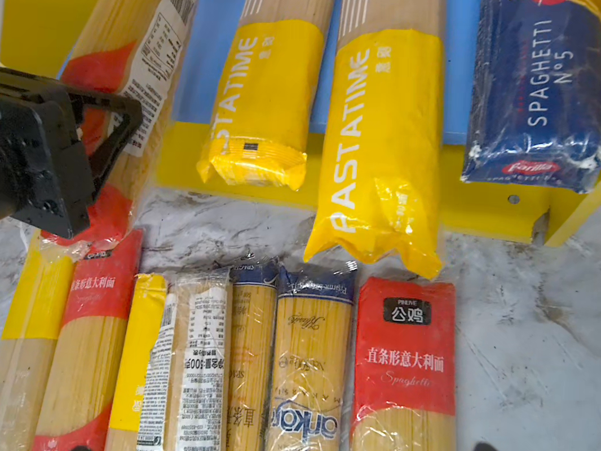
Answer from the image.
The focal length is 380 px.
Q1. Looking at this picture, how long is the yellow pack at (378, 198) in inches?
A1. approximately 6.0 in

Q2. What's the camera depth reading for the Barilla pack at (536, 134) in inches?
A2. approximately 7.8 in

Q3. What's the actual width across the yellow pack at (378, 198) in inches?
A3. approximately 2.8 in

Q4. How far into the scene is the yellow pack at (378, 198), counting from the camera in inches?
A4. approximately 8.6 in

